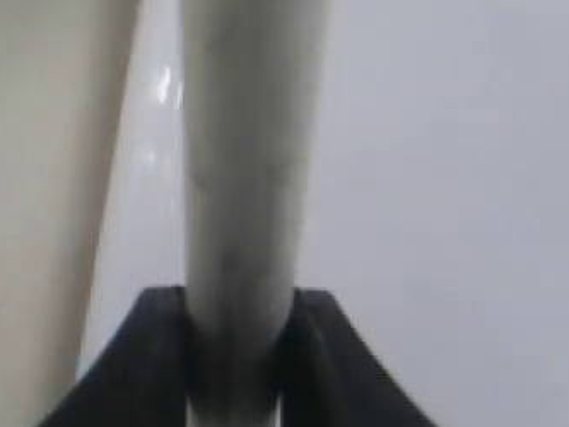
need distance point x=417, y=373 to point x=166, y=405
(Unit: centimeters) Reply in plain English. roughly 17.8 cm
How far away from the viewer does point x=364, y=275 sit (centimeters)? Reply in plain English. That's 24.8 cm.
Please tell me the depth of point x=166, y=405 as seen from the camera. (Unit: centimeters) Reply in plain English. Looks like 9.1 cm.
